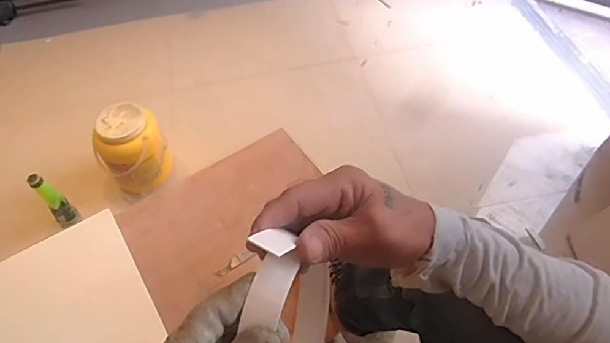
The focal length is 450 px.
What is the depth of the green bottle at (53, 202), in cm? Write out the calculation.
Edges: (34, 173), (74, 224)
True span ≈ 16.1 cm
Span in pixels = √((74 - 34)² + (224 - 173)²) = 65 px
Depth = focal length · true span / span in pixels = 450 · 16.1 / 65 = 111.5 cm
